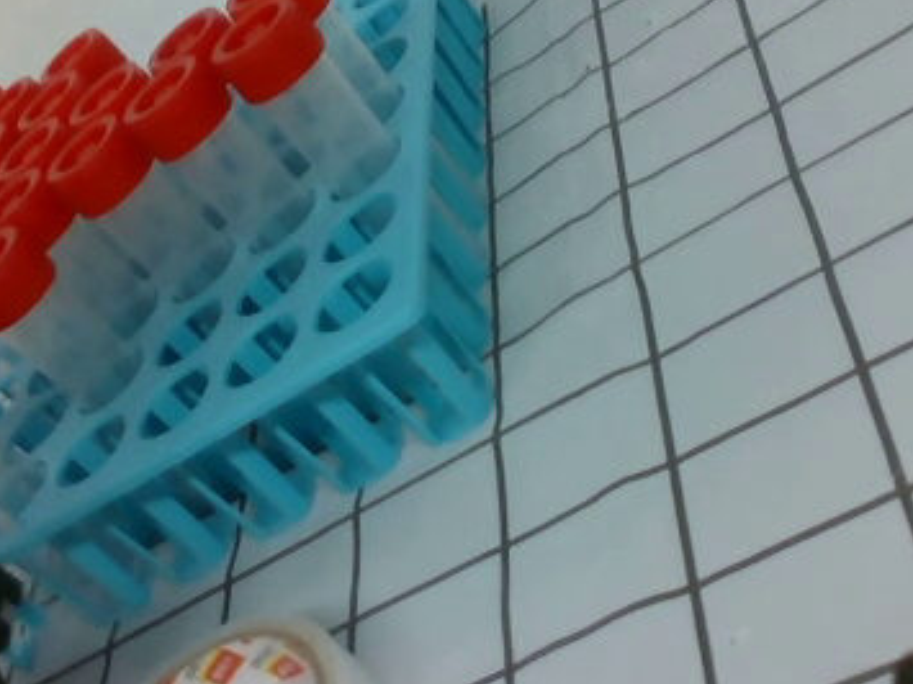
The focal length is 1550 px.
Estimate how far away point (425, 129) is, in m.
0.42
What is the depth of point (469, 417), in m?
0.39
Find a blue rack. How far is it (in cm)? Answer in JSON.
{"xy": [338, 343], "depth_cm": 37.1}
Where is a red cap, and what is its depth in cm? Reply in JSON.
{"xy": [6, 276], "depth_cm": 40.6}
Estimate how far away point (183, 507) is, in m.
0.42
